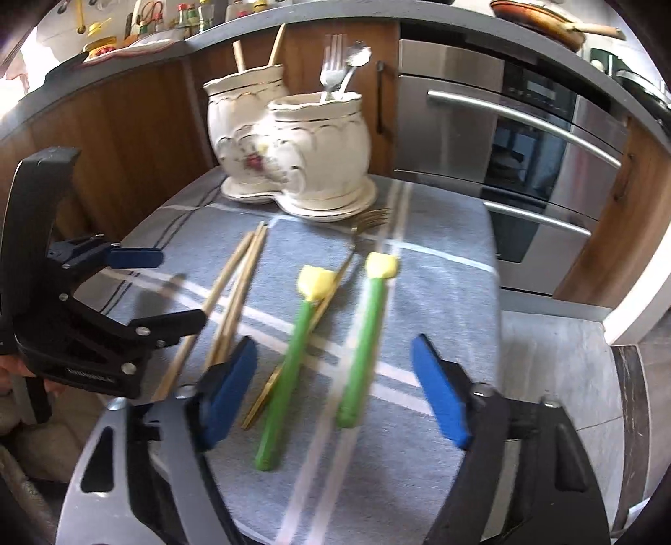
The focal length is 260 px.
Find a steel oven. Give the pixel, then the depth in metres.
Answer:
(524, 147), 0.376 metres

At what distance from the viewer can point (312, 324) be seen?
16.5 centimetres

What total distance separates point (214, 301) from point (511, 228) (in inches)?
25.40

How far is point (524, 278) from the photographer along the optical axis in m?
0.616

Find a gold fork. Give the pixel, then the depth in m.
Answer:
[369, 220], 0.247 m

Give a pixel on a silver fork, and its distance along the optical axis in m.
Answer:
(331, 67), 0.194 m

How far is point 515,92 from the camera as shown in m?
0.302

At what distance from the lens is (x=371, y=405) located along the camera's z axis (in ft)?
0.428

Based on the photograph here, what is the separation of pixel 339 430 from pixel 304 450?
0.022 metres

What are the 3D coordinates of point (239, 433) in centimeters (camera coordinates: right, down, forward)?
(-5.3, 9.0, 12.0)

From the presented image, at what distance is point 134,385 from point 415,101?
548 mm

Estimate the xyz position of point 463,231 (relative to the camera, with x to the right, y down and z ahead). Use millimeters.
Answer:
(130, -43, 230)

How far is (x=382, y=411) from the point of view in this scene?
0.127 metres

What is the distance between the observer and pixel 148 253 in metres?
0.185

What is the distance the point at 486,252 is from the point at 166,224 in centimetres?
36.2

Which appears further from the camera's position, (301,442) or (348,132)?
(348,132)

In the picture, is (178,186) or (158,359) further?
(178,186)

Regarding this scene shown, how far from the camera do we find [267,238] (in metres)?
0.239

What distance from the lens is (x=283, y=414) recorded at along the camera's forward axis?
12.8cm

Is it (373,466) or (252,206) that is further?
(252,206)
